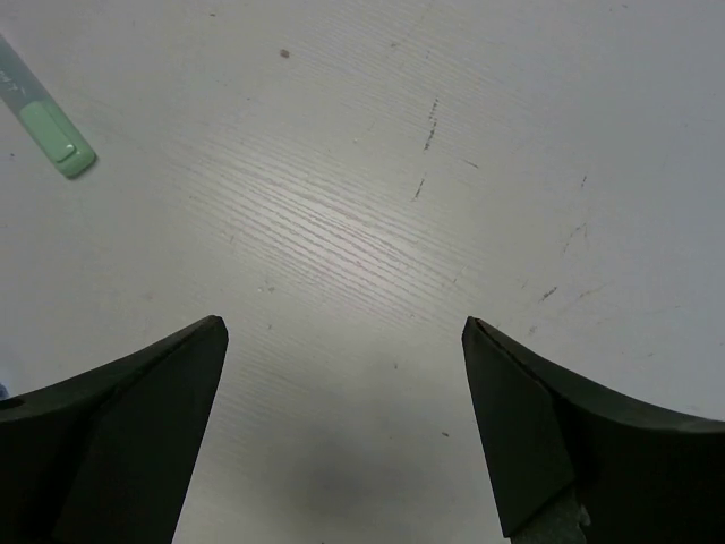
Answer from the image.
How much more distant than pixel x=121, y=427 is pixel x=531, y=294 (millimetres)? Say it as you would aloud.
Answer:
one hundred ninety-seven millimetres
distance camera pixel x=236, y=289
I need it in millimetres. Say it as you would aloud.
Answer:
two hundred seventy-seven millimetres
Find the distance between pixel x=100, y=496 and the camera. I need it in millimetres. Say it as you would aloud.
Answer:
eighty millimetres
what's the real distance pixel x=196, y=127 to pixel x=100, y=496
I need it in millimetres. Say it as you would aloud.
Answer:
two hundred fifty-five millimetres
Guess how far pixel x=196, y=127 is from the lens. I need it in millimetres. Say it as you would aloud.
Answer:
two hundred eighty-six millimetres
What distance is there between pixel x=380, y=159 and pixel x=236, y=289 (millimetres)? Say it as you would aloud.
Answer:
one hundred twenty-four millimetres
